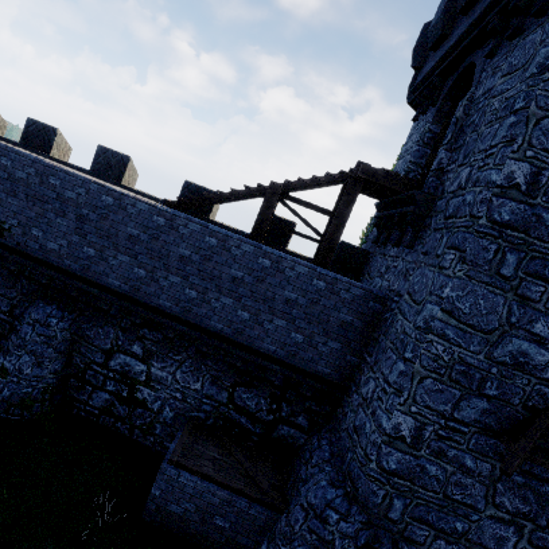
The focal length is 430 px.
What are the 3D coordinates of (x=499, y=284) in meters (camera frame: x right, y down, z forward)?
(3.94, 0.16, 8.09)

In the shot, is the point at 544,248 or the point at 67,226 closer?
the point at 544,248

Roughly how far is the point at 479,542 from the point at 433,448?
193cm

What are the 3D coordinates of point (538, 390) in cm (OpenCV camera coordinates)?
(463, 204, 827)

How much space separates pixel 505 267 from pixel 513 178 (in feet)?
5.12

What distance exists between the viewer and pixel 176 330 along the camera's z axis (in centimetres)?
1154

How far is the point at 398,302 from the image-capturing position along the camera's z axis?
10.3 m

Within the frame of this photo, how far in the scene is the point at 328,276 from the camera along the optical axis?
11.2 meters

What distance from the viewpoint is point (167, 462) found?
32.5 ft

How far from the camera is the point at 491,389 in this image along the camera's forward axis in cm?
828

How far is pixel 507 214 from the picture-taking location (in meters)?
7.97

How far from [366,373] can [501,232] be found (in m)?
4.42

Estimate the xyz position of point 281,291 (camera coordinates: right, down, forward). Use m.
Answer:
(0.14, 0.42, 11.30)

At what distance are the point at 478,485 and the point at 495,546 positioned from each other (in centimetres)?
120

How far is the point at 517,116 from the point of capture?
8.08 metres

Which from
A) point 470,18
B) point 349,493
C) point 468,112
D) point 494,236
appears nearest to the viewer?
point 494,236

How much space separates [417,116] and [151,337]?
40.9ft

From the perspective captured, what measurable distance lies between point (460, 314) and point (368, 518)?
423cm

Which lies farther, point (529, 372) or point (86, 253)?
point (86, 253)

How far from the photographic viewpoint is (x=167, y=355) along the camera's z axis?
12.0 meters

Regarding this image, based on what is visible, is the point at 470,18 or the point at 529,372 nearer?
the point at 529,372

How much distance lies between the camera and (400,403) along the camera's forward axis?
27.7ft

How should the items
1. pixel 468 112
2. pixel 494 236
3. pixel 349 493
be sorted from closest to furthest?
1. pixel 494 236
2. pixel 349 493
3. pixel 468 112
